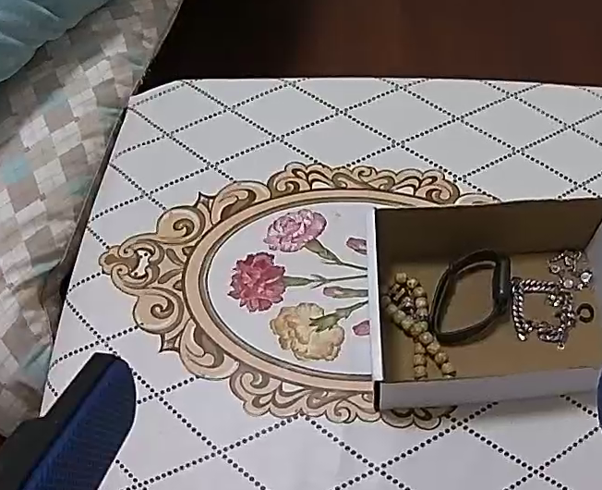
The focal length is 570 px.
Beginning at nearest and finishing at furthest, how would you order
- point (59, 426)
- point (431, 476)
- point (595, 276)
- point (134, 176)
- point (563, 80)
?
point (59, 426) < point (431, 476) < point (595, 276) < point (134, 176) < point (563, 80)

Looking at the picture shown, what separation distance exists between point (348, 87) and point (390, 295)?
0.220 metres

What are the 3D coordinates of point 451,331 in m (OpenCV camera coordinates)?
(0.103, 0.061, 0.379)

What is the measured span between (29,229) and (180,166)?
5.93 inches

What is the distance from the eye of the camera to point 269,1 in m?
1.302

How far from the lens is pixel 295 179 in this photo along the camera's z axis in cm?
47.7

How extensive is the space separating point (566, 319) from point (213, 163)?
32.0cm

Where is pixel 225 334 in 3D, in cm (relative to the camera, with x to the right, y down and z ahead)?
(-5.6, 6.6, 41.4)

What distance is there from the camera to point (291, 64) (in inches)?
46.45

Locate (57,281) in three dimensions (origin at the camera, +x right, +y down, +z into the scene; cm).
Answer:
(-22.2, 3.6, 48.3)

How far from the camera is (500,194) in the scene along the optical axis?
0.448 meters

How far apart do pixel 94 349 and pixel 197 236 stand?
0.408ft

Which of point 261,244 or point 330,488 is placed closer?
point 330,488

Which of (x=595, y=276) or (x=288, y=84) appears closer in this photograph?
(x=595, y=276)

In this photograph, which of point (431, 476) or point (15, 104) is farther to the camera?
point (15, 104)

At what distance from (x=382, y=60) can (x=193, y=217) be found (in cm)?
82.7

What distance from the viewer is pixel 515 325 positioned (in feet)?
1.270

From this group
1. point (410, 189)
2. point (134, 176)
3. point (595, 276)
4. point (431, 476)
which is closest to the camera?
point (431, 476)

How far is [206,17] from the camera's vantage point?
4.241 ft

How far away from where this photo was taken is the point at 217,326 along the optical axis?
0.418m

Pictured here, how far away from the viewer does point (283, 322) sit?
16.30 inches

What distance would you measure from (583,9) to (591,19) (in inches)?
1.71

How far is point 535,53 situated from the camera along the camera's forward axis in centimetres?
113.3
